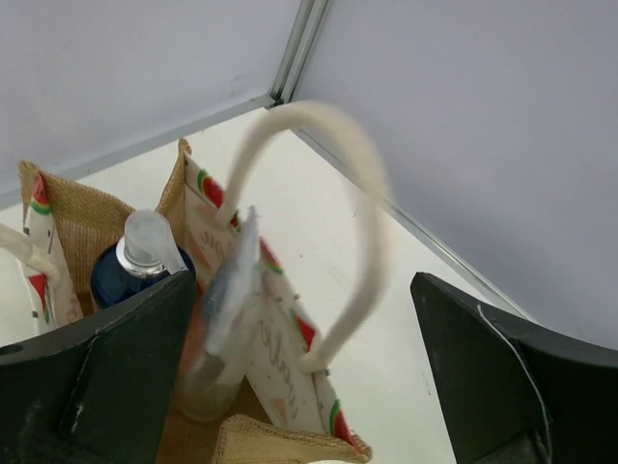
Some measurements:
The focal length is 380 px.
Input: whats closer to the camera point (428, 29) or point (79, 78)
Output: Point (79, 78).
Input: whats closer to the camera point (11, 150) or point (600, 104)
Output: Point (11, 150).
Input: whats closer to the camera the cream handle @ (367, 223) or point (61, 360)
Output: Point (61, 360).
Input: whats closer to the camera point (602, 25) or point (473, 316)
Output: Point (473, 316).
Input: Say how far the cream handle @ (367, 223) is from point (79, 78). (Unit: cm)
Output: 34.6 cm.
